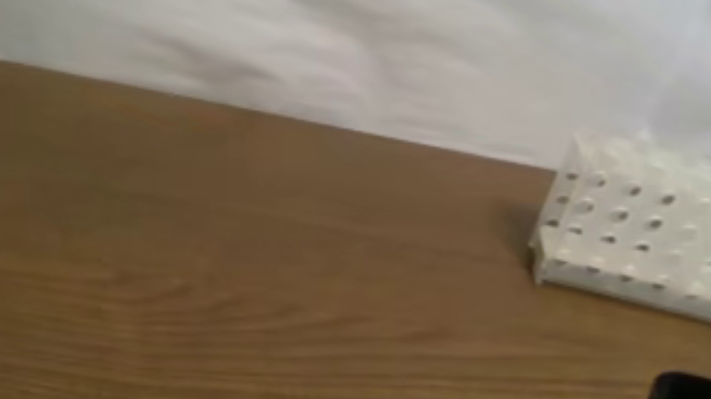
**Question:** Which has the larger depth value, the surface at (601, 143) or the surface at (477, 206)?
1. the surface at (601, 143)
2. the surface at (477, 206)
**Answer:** 2

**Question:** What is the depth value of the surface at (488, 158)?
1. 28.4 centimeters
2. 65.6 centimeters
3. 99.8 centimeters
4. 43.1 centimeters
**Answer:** 2

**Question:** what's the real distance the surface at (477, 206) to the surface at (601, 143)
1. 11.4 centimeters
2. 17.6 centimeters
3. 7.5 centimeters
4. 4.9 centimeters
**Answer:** 1

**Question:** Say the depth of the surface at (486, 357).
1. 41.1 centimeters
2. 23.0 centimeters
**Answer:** 1

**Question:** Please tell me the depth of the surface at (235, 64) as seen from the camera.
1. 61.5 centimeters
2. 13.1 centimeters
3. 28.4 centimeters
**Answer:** 1

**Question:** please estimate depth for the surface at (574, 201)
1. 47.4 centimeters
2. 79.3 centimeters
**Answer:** 1

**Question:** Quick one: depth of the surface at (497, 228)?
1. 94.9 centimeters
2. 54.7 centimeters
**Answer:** 2

